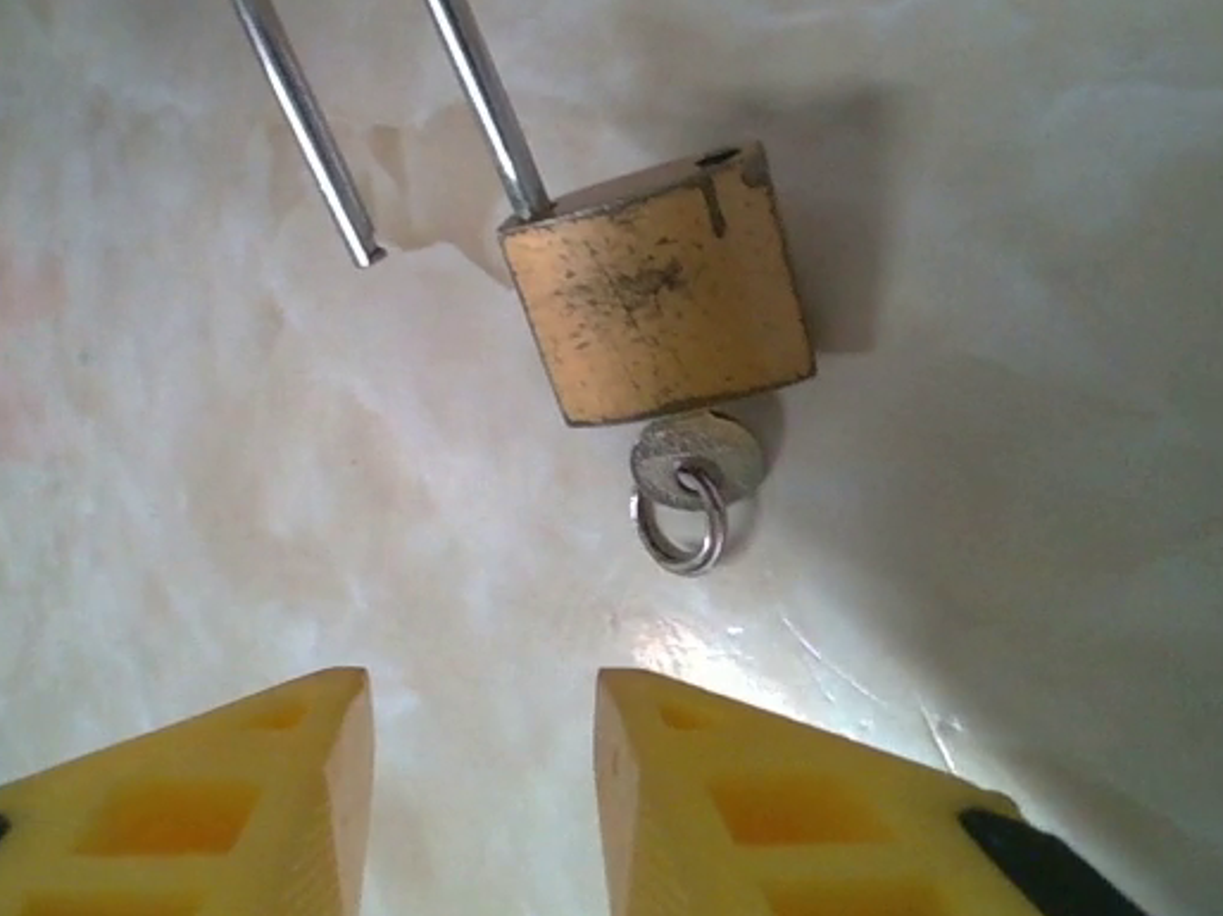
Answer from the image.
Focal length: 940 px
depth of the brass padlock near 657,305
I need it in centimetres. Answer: Roughly 10.0 cm from the viewpoint.
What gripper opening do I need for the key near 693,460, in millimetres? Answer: roughly 14 mm
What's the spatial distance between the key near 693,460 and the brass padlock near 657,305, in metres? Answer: Looks like 0.027 m.
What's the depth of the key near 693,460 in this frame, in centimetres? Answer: The camera is 11.9 cm from the key near 693,460.
